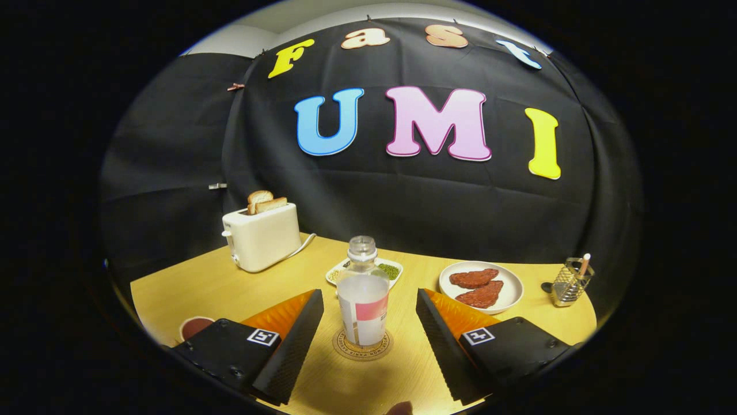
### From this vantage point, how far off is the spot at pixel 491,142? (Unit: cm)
45.6cm

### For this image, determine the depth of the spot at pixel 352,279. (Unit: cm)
16.8cm

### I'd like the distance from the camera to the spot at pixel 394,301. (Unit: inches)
12.2in

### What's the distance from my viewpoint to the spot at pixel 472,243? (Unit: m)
0.556m

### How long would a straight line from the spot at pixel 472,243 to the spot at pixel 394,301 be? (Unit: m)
0.387m

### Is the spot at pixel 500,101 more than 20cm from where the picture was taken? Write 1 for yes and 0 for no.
1

